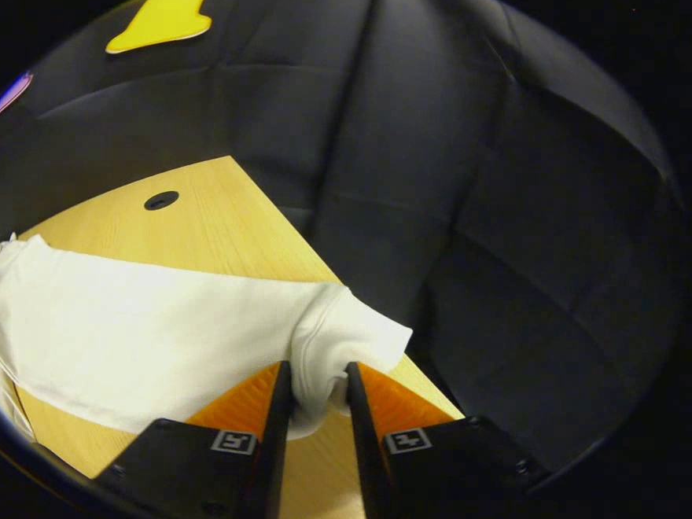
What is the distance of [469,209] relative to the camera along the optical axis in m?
0.427

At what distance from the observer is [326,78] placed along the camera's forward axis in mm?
360

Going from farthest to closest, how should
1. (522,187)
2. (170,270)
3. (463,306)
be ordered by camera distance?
(463,306) > (522,187) > (170,270)

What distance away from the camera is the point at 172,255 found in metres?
0.204

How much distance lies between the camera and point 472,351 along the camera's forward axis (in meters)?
0.490

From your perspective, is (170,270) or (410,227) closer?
(170,270)

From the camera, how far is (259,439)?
64 millimetres

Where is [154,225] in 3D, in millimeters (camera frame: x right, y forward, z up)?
(-229, 237, 48)

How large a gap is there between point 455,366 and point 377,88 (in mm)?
699

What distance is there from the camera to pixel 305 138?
44.2 centimetres

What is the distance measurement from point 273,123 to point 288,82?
0.100 m

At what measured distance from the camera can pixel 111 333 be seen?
123mm

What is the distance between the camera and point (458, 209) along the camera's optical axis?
0.450 metres

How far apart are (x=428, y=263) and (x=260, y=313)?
0.458 m

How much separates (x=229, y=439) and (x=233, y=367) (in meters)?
0.083

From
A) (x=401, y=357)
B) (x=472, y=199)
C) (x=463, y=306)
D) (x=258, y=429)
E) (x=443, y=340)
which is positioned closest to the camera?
(x=258, y=429)

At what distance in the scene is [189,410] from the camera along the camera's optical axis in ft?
0.336

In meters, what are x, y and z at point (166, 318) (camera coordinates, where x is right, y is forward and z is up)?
(-0.132, 0.148, -0.051)

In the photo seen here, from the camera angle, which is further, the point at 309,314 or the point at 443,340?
the point at 443,340

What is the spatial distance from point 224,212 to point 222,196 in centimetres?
4.6

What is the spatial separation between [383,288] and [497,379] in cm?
39.1

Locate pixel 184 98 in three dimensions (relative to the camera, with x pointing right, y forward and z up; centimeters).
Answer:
(-25.4, 26.8, 30.8)

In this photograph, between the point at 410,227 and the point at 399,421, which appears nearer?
the point at 399,421
